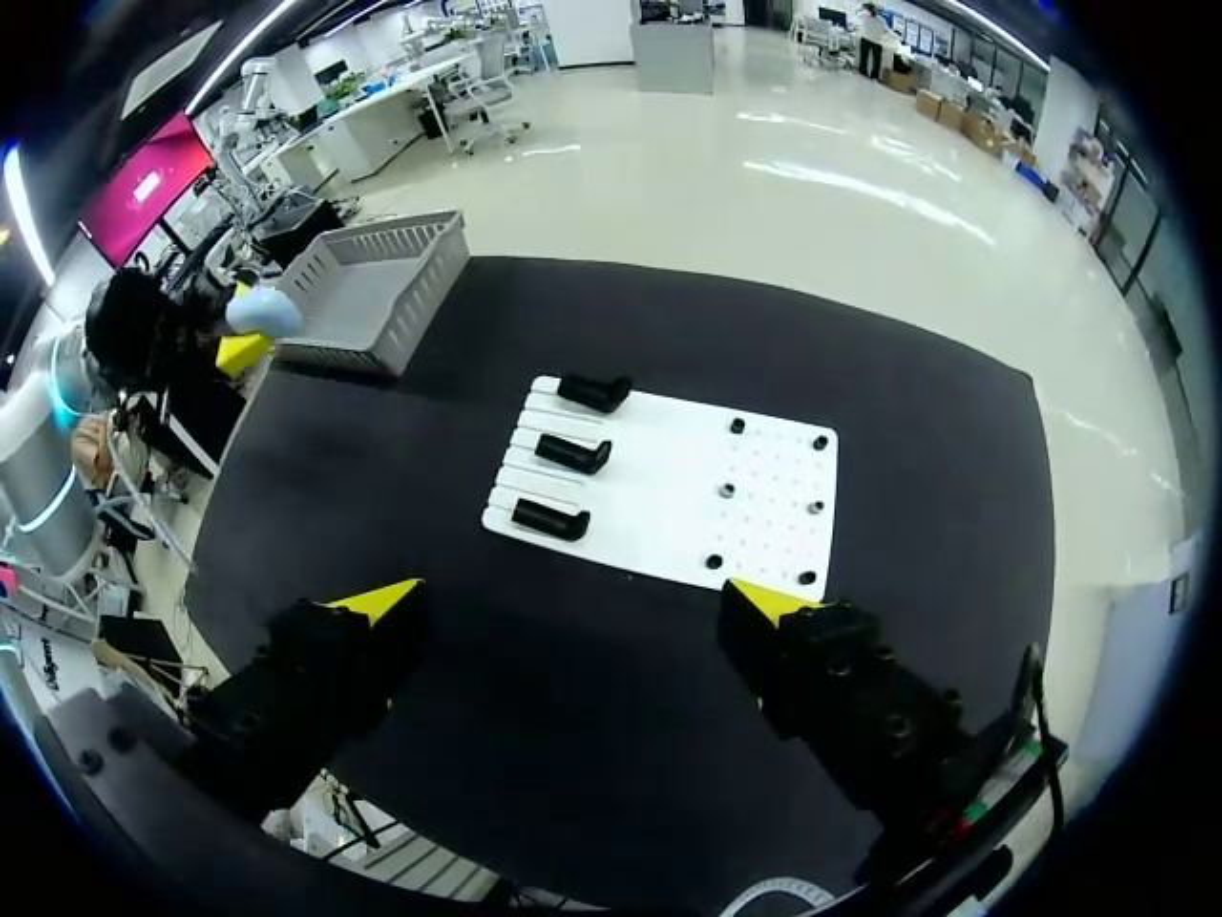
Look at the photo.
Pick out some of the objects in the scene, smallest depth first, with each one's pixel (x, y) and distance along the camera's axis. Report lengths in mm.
- black L-shaped handle: [531, 514]; 314 mm
- white pegboard: [688, 493]; 324 mm
- black L-shaped handle: [550, 447]; 335 mm
- black L-shaped handle: [604, 398]; 347 mm
- gray plastic basket: [367, 297]; 527 mm

